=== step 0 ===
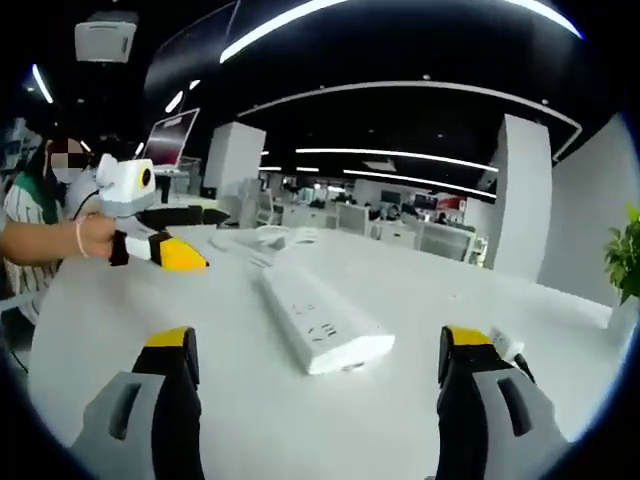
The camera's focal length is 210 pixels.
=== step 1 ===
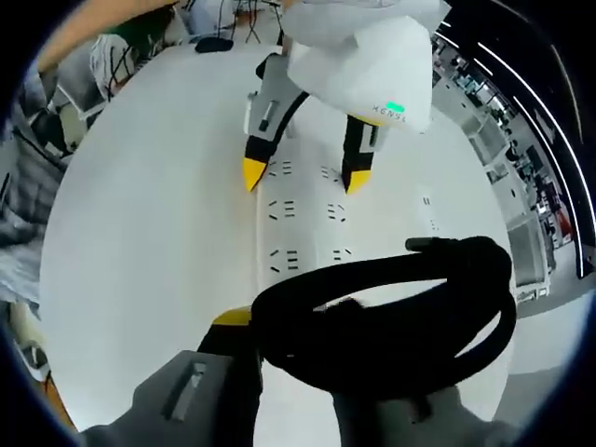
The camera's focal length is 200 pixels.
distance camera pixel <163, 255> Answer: 6 inches.
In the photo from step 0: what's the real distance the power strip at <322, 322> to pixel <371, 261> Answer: 16 inches.
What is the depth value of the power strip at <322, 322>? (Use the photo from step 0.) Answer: 8 inches.
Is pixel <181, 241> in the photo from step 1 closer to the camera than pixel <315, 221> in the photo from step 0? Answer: Yes.
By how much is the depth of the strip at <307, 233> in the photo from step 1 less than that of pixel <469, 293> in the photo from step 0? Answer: 9 inches.
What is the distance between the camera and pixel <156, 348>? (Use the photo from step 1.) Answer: 5 inches.
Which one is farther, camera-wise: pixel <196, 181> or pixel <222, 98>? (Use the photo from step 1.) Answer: Pixel <222, 98>.
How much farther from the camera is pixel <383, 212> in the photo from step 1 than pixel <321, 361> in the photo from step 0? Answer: 3 inches.
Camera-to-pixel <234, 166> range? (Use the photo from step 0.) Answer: 168 inches.
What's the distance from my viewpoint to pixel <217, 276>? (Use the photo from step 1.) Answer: 7 inches.
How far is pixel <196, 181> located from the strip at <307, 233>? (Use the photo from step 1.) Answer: 5 inches.
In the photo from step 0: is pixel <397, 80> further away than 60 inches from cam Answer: Yes.
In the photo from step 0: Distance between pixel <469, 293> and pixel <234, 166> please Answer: 188 inches.
